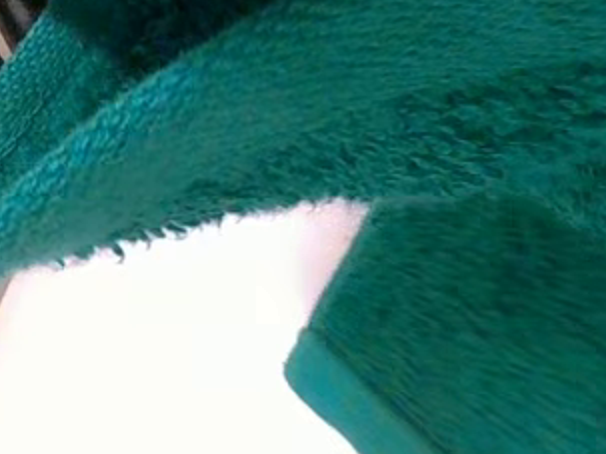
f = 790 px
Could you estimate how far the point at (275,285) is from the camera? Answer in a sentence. Seen from the camera, the point at (275,285) lies at a depth of 252mm.
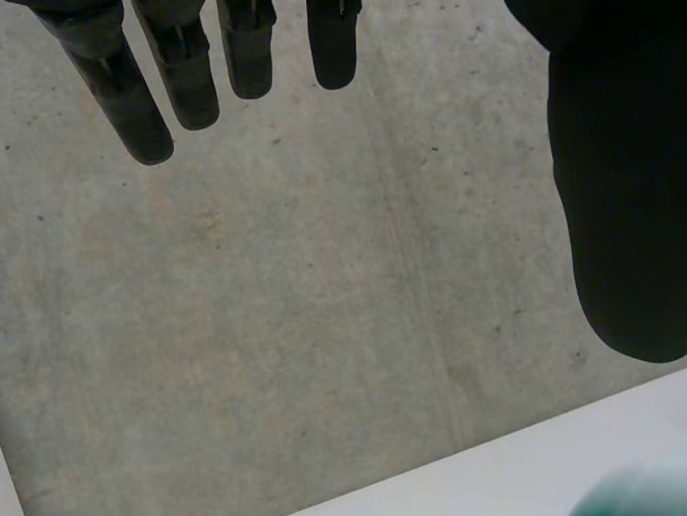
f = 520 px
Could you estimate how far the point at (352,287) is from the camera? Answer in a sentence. Seen from the camera, the point at (352,287) lies at a depth of 704mm.
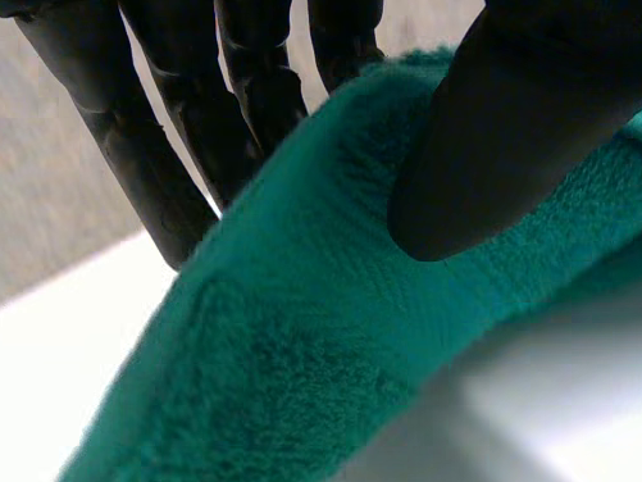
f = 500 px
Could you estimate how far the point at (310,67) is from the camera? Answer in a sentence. Seen from the camera, the point at (310,67) lies at a depth of 657mm.
